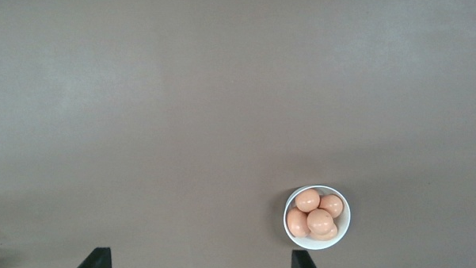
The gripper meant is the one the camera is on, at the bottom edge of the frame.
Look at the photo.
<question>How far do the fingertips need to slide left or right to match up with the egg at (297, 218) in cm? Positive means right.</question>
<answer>14.2</answer>
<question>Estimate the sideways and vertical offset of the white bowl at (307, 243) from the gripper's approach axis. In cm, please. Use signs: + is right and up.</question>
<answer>[16.3, -15.9]</answer>
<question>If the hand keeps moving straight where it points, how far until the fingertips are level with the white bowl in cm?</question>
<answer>36.4</answer>
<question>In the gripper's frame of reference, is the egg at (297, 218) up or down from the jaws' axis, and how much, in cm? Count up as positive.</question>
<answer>-11.3</answer>
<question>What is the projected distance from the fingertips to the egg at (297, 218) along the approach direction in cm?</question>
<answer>36.3</answer>
